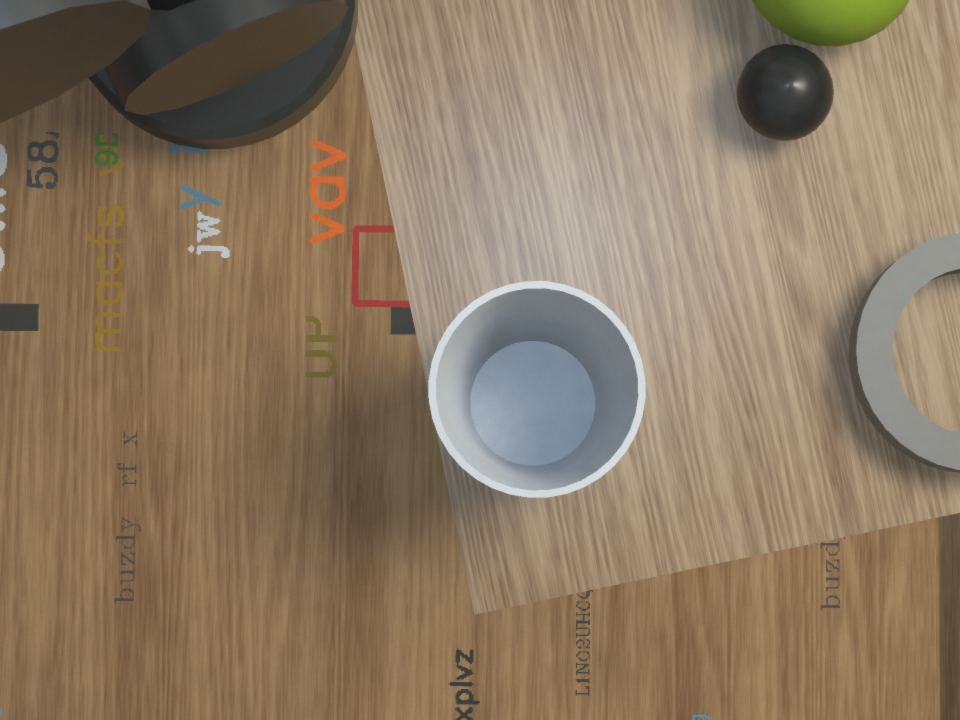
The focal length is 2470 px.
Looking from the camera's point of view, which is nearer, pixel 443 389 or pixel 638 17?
pixel 443 389

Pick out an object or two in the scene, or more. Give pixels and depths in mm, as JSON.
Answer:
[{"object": "ball", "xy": [785, 92], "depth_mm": 1102}]

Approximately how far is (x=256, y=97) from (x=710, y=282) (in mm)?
224

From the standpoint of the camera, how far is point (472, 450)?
3.516ft

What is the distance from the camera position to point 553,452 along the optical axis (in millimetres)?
1130

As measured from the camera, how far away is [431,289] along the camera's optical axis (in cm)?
113.9

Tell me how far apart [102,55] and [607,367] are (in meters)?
0.390

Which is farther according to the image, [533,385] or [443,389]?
[533,385]

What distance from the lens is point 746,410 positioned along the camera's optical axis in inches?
44.68

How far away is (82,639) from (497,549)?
7.64 inches

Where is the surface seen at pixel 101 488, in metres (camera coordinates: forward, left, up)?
(1.134, 0.174, -0.059)

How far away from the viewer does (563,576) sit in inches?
44.47

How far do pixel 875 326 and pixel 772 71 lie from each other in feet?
0.406

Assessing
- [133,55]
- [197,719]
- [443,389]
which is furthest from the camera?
[197,719]

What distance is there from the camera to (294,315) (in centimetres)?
113.9

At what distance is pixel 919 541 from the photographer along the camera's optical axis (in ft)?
3.709

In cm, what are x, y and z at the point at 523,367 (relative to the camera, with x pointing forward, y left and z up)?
(113.3, -2.0, -0.3)

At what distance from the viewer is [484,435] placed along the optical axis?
3.708 feet
